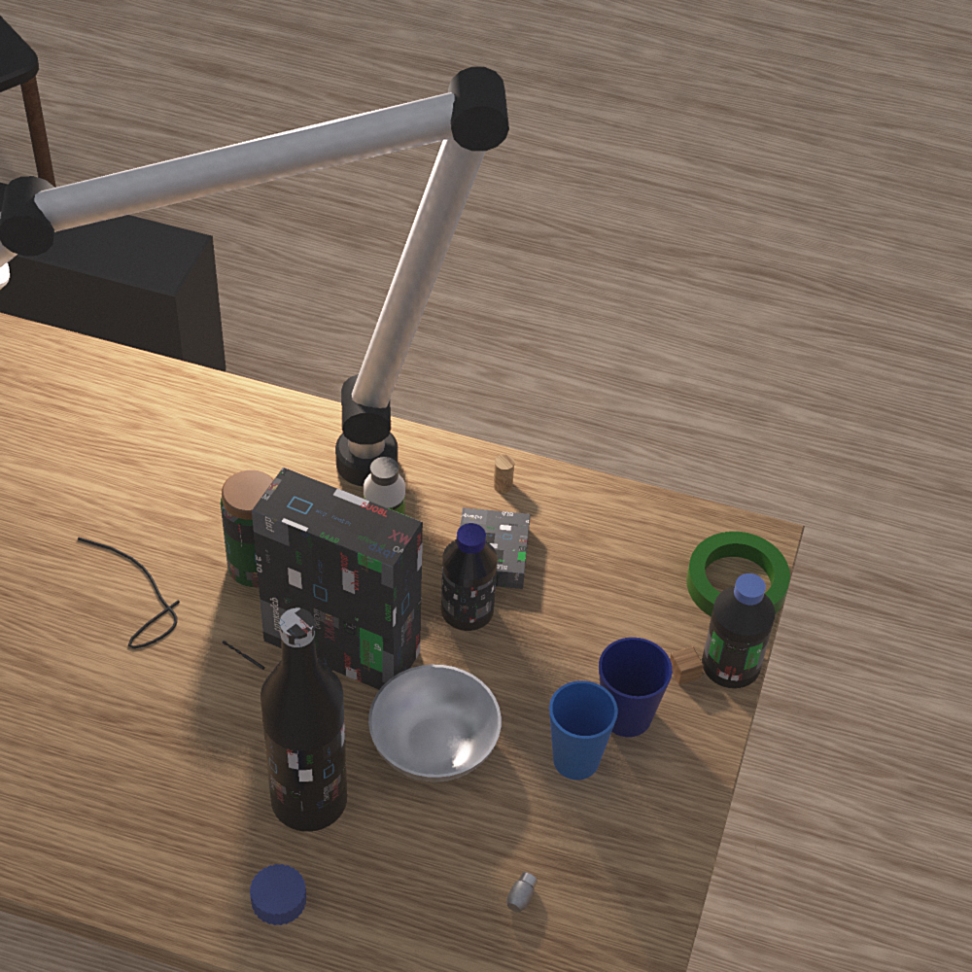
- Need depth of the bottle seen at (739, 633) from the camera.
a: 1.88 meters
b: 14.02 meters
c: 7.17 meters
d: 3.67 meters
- a
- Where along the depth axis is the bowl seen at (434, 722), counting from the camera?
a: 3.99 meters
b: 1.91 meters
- b
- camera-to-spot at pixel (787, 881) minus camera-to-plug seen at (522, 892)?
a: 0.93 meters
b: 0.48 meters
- a
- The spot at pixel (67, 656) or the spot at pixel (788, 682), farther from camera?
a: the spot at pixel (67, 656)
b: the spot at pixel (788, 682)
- b
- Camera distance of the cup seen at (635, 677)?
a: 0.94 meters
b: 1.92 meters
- b
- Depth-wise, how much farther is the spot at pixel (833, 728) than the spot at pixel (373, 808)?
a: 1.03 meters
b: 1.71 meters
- a
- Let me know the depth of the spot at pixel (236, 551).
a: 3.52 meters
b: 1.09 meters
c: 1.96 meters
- c
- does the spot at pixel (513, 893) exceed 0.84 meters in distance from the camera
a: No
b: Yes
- b
